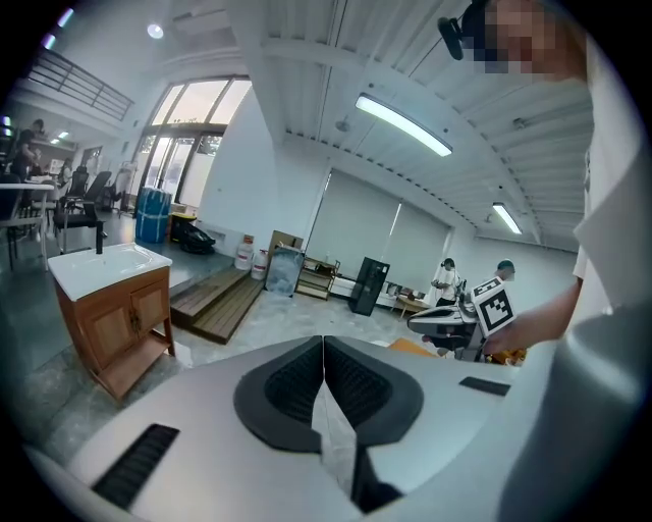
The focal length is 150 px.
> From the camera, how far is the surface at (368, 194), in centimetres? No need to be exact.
The depth is 309 cm.
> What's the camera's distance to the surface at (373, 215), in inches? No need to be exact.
The camera is 125 in from the surface at (373, 215).
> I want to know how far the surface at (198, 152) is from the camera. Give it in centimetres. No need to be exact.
Roughly 258 cm.
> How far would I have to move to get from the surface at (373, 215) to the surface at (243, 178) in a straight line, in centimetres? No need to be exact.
276 cm
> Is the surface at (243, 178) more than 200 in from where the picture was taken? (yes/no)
No
